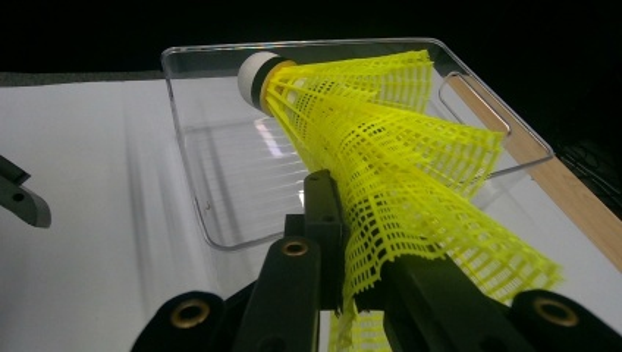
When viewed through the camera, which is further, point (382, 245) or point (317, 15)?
point (317, 15)

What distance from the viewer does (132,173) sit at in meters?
0.241

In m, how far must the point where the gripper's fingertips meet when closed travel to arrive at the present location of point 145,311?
0.149

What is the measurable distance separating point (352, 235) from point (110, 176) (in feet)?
0.726

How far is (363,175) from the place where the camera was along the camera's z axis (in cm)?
9.2

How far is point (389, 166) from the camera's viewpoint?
9.4 cm

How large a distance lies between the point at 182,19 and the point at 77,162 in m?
0.758

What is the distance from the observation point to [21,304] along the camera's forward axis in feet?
0.581

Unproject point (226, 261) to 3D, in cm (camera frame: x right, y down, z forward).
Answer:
(-5.5, 5.6, 21.1)

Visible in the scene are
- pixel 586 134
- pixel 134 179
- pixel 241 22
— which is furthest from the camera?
pixel 586 134

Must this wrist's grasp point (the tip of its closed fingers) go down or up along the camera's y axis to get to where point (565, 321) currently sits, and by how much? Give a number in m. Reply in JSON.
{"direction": "down", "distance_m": 0.016}

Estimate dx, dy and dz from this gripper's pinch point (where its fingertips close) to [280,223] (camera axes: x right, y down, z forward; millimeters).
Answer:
(-31, 27, 129)

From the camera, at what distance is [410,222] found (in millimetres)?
77

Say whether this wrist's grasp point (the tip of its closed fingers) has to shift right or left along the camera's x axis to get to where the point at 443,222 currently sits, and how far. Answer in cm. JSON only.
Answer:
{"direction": "right", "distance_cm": 2.4}

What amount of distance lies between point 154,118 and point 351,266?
0.842 feet

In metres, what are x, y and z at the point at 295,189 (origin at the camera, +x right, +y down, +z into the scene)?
(-0.012, 0.010, 0.262)

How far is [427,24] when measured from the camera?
1.114 metres

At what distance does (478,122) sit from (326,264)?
0.362 meters

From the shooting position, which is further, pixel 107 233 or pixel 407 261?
pixel 107 233

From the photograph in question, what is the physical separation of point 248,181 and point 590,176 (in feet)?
6.061

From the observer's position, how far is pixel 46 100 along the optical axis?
0.263m

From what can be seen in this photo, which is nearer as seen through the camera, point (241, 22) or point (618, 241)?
point (618, 241)

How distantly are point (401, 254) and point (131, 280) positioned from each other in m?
0.188

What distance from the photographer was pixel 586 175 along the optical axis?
4.880 ft

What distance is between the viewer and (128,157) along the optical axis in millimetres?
248

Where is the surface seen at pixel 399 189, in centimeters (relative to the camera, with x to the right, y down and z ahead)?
(2.4, 0.3, 8.6)

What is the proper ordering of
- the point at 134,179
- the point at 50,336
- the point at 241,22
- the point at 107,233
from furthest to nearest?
the point at 241,22 → the point at 134,179 → the point at 107,233 → the point at 50,336
